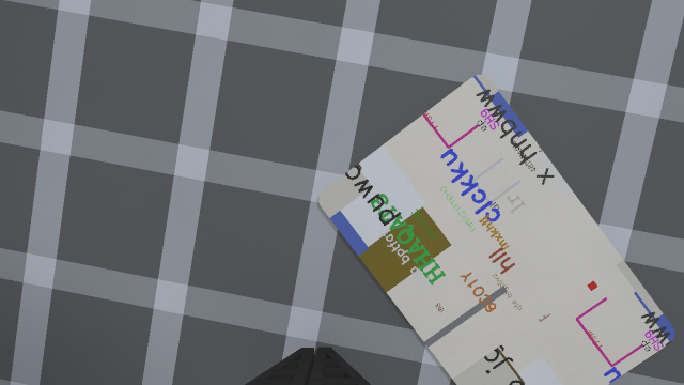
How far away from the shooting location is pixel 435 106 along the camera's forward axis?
127mm

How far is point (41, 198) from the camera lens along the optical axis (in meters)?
0.135

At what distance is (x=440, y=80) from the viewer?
4.99 inches

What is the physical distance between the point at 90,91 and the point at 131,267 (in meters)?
0.048

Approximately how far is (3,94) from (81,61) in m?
0.024

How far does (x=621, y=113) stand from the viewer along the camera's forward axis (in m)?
0.125

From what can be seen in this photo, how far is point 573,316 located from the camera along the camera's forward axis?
129 mm

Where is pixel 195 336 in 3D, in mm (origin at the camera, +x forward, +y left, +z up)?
(136, 40, -39)

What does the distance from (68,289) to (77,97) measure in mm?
52

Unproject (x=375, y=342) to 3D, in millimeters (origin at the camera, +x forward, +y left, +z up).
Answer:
(134, -9, -40)

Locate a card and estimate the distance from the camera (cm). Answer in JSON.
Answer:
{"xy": [494, 251], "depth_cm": 12.9}

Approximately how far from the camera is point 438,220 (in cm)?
12.9

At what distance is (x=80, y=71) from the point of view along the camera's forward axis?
0.431 ft

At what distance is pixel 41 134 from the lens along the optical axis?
133mm
